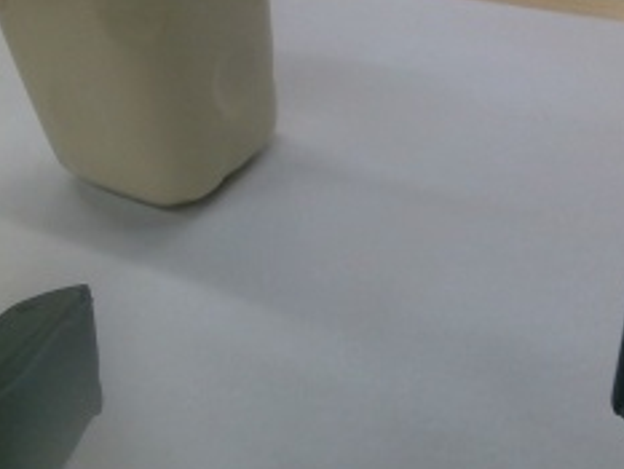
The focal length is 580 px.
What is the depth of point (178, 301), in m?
0.204
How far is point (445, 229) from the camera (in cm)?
22.4
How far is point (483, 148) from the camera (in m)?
0.262
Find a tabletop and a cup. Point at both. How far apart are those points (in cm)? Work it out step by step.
Tabletop: at (488, 218), depth ≈ 22.7 cm
Cup: at (143, 62), depth ≈ 19.0 cm
Gap across the image ≈ 13.4 cm
Depth gap = 22.7 - 19.0 = 3.7 cm
Total distance = sqrt(gap across the image^2 + depth gap^2) = sqrt(13.4^2 + 3.7^2) = 13.9 cm
